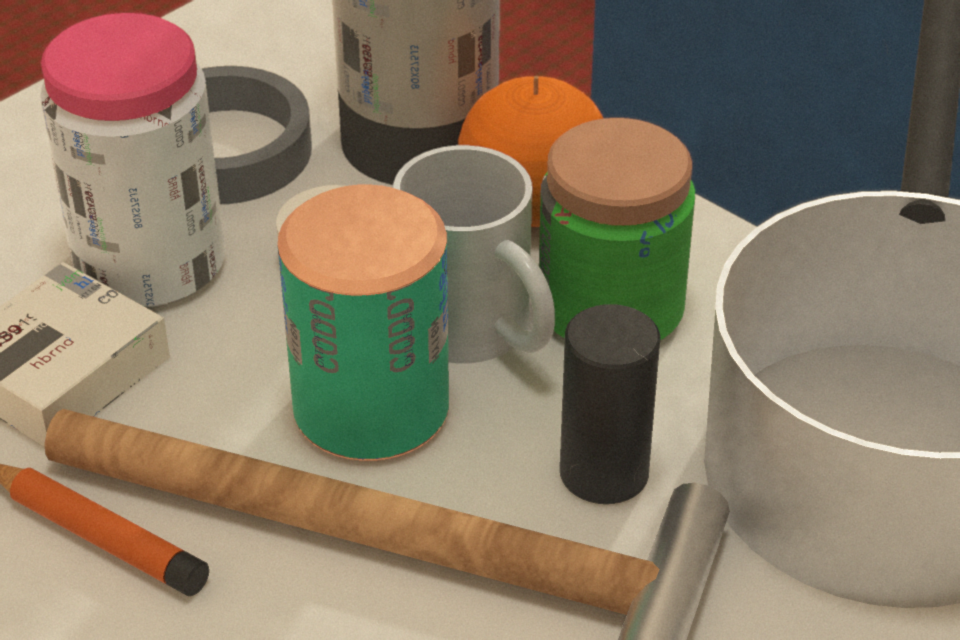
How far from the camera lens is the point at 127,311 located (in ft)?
3.023

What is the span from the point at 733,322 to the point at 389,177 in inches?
9.58

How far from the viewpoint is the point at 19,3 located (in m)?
2.455

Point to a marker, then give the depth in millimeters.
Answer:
(106, 529), 834 millimeters

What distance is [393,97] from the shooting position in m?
0.999

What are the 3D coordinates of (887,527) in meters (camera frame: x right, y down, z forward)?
(0.167, 0.085, 0.787)

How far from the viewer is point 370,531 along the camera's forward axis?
0.829m

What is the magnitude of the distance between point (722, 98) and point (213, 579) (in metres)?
0.776

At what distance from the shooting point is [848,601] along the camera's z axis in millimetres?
823

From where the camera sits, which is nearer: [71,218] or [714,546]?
[714,546]

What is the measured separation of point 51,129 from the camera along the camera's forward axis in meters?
0.904

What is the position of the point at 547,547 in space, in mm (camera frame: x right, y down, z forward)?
(29, 97, 812)

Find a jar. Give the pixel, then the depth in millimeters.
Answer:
(617, 221), 881 millimeters

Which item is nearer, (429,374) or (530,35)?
(429,374)

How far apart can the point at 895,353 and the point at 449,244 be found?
0.228 metres

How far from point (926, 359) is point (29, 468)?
428mm

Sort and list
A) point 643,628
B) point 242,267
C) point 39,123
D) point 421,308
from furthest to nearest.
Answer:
point 39,123 > point 242,267 > point 421,308 > point 643,628

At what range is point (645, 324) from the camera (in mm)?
826

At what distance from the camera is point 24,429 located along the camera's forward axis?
0.894m
